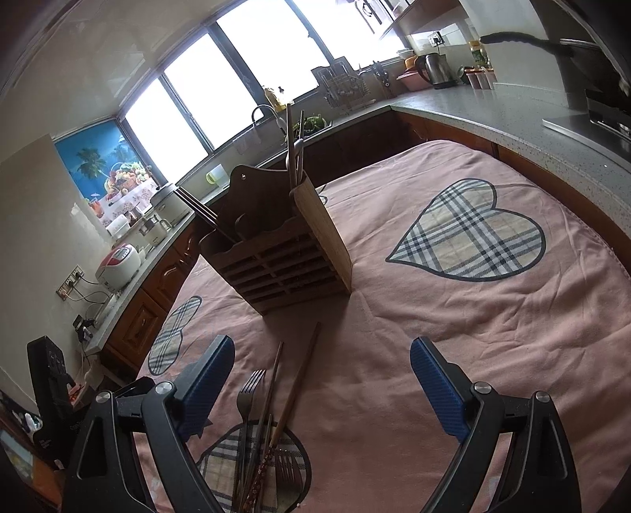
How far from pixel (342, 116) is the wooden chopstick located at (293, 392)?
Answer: Taking depth into account, the wooden chopstick located at (293, 392) and pixel (342, 116) are 1.699 metres apart.
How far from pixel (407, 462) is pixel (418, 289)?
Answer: Taking depth into account, pixel (418, 289) and pixel (407, 462) are 0.171 metres apart.
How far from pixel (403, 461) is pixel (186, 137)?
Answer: Taking depth into account, pixel (186, 137) and pixel (403, 461) are 2.617 metres apart.
